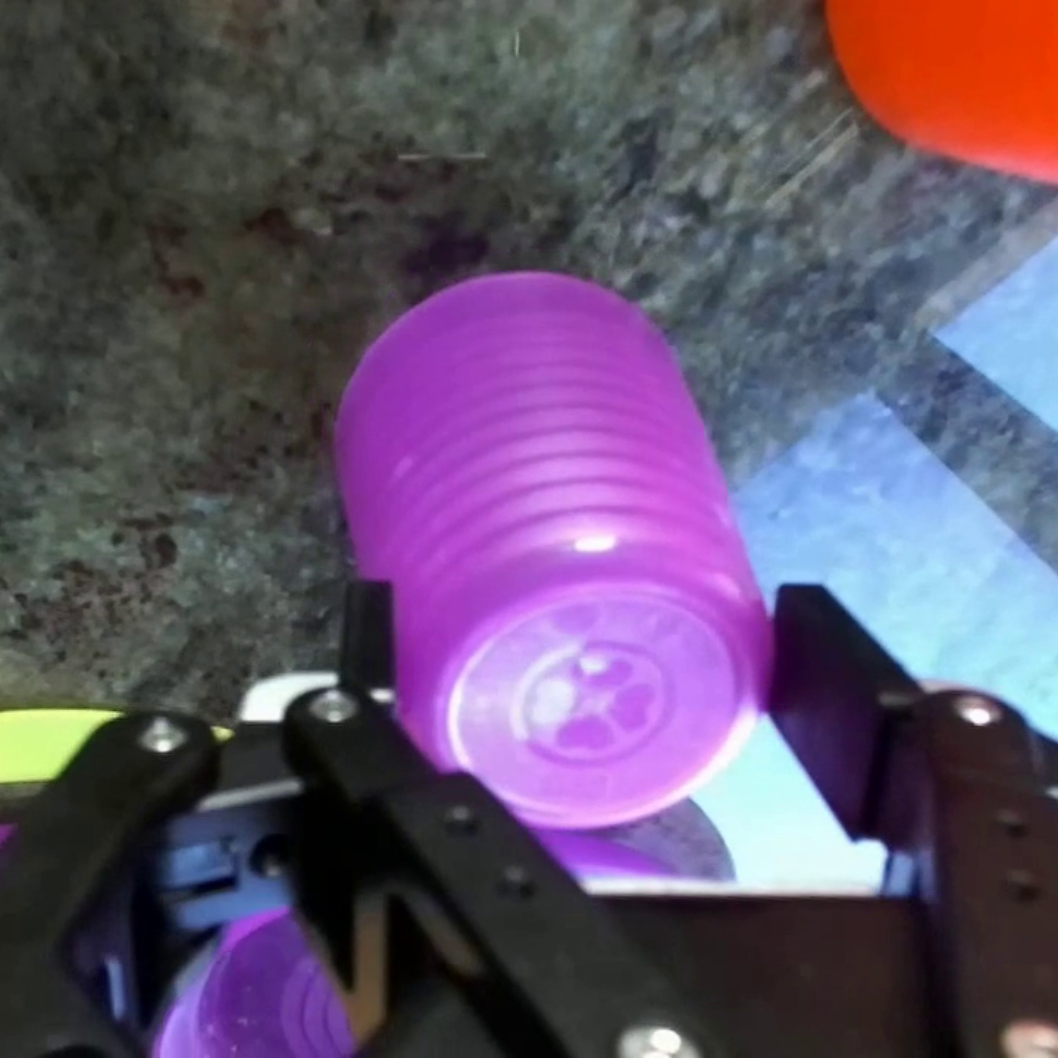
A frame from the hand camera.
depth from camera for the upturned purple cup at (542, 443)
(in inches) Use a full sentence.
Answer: The distance from the camera to the upturned purple cup at (542, 443) is 6.4 inches.
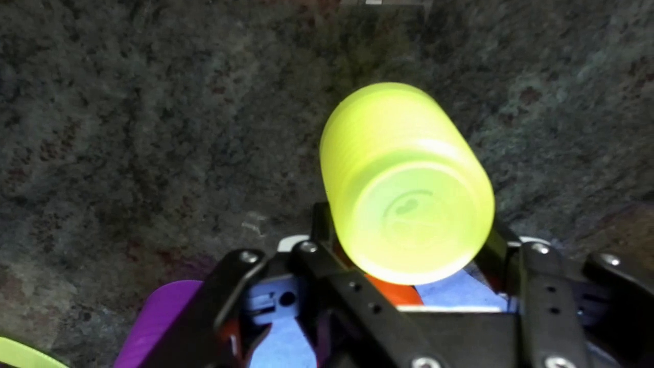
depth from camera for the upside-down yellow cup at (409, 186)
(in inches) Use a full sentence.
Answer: The distance from the camera to the upside-down yellow cup at (409, 186) is 4.9 inches.
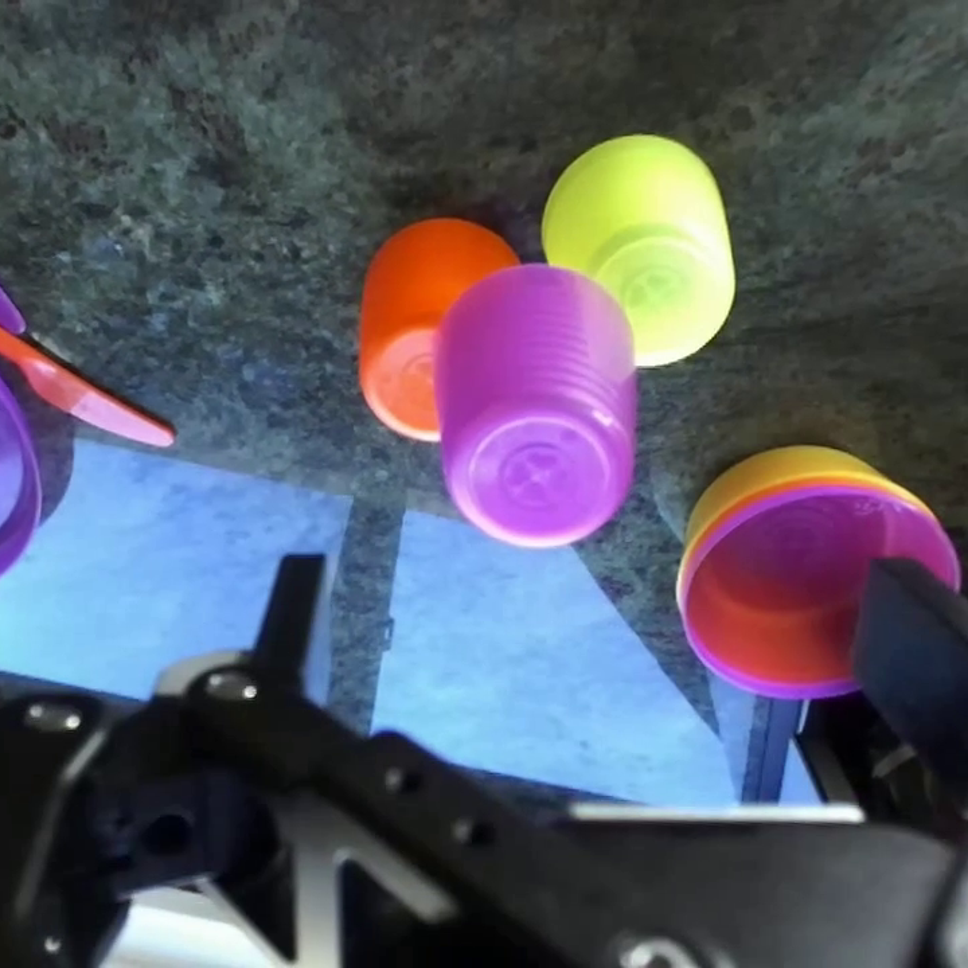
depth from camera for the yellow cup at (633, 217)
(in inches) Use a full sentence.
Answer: The distance from the camera to the yellow cup at (633, 217) is 13.8 inches.
